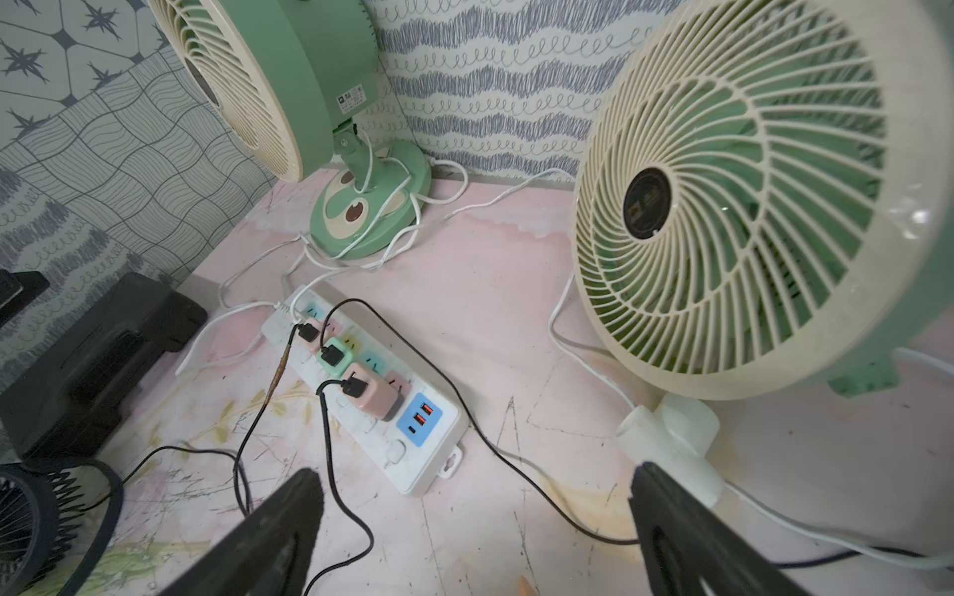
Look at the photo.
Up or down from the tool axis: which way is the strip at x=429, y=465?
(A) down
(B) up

A

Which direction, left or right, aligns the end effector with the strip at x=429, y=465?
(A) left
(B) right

A

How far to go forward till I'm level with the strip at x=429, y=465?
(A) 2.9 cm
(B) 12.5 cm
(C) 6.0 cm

B

